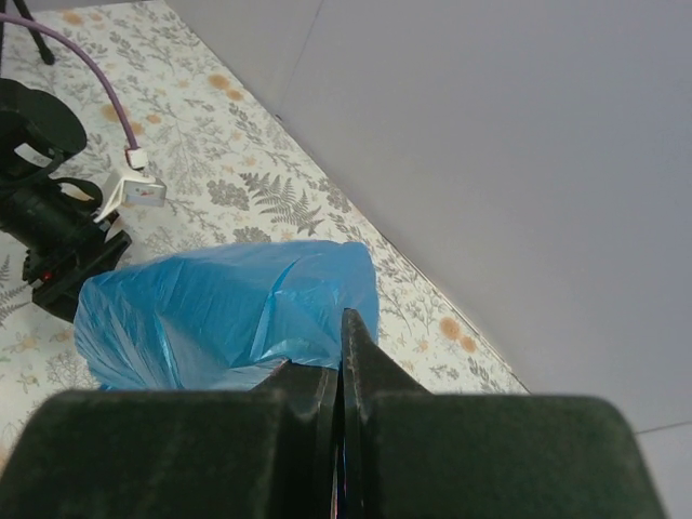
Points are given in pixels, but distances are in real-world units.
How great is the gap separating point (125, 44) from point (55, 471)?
0.900 meters

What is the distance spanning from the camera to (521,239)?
24.09 inches

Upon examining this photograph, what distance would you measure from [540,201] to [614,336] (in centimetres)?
22.0

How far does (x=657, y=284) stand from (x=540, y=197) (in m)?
0.178

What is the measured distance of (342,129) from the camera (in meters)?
0.719

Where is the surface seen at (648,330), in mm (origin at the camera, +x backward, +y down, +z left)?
(-556, 87, -400)

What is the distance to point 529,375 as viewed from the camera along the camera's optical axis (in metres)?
0.713

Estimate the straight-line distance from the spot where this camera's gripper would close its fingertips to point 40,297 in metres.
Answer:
0.369

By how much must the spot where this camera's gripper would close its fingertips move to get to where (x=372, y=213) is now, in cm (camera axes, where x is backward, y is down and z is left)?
(-61.6, -11.0, -4.8)

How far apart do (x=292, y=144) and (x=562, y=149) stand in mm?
455

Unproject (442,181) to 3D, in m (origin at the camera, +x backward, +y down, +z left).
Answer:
(-0.646, -0.127, -0.147)

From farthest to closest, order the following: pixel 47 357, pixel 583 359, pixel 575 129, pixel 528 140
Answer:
pixel 583 359 → pixel 528 140 → pixel 575 129 → pixel 47 357

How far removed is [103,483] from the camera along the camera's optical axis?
0.030 meters

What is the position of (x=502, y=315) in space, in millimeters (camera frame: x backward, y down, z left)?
(-696, 84, -256)

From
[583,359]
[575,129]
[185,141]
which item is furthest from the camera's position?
[185,141]

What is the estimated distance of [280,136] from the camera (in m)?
0.779

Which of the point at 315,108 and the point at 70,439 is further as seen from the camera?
the point at 315,108

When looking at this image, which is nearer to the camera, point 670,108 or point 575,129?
point 670,108

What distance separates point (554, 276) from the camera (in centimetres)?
60.6

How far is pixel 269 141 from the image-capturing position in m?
0.762

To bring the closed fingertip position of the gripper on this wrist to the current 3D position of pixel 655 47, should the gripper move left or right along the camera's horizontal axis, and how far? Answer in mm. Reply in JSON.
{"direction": "right", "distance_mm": 310}

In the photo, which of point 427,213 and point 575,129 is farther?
point 427,213

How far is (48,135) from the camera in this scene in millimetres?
339

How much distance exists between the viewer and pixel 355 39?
0.623 m

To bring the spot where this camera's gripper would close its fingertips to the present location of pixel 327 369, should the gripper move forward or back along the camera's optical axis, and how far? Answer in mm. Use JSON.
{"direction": "back", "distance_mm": 57}

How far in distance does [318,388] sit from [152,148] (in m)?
0.681

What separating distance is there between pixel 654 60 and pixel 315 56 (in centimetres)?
46.3
